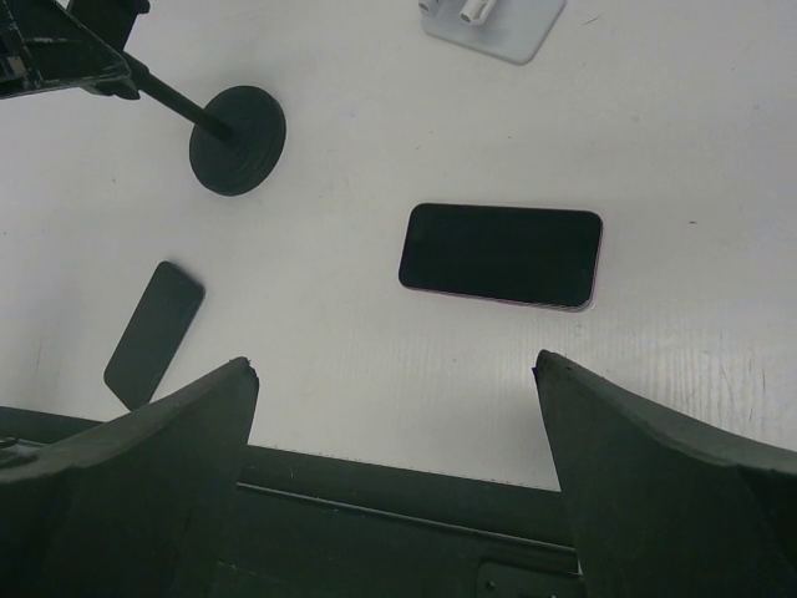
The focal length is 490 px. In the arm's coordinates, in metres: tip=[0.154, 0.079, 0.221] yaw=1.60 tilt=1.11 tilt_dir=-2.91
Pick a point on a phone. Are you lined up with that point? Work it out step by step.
Phone: at (532, 256)
Going straight down, the gripper lands at: (517, 383)
Offset right in the picture ≈ 0.017 m
Offset up in the picture ≈ 0.089 m
Picture right, in the arm's axes = (cos(yaw), sin(yaw)) = (cos(1.60), sin(1.60)) = (-0.029, 1.000)
Picture up, in the arm's axes = (-sin(yaw), cos(yaw)) = (-1.000, -0.029)
Move = offset right × picture right + offset up × picture up = 0.017 × (-0.029, 1.000) + 0.089 × (-1.000, -0.029) = (-0.089, 0.014) m
New position = tip + move = (0.154, 0.079) + (-0.089, 0.014) = (0.065, 0.093) m
Length of the move = √((-0.089)² + 0.014²) = 0.090 m
Lined up (within 0.02 m)? 0.090 ≥ 0.02, so no
